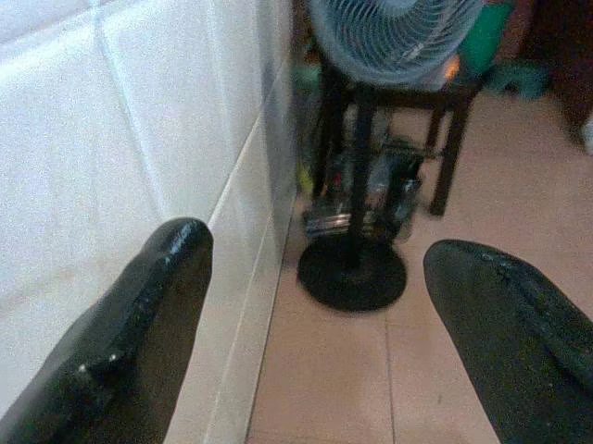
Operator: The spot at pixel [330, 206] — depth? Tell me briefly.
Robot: That's 107.3 cm.
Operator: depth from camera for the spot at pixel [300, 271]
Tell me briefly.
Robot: The depth is 95.8 cm.
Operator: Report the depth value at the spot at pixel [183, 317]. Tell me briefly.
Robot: Its depth is about 8.2 cm.
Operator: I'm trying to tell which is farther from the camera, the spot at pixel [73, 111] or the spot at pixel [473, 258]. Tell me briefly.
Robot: The spot at pixel [73, 111] is the farther one.
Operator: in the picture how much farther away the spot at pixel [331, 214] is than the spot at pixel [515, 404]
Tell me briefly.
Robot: Depth difference is 98.5 cm.
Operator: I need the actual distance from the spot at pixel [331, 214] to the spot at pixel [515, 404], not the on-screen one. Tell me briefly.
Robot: Around 98.7 cm, point to point.
